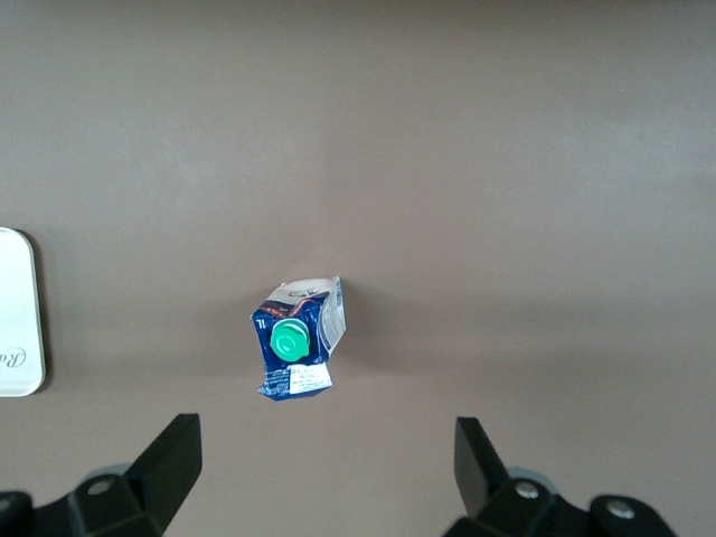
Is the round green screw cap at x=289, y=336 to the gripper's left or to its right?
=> left
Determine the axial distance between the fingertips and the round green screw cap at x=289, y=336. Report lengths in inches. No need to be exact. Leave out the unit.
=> 8
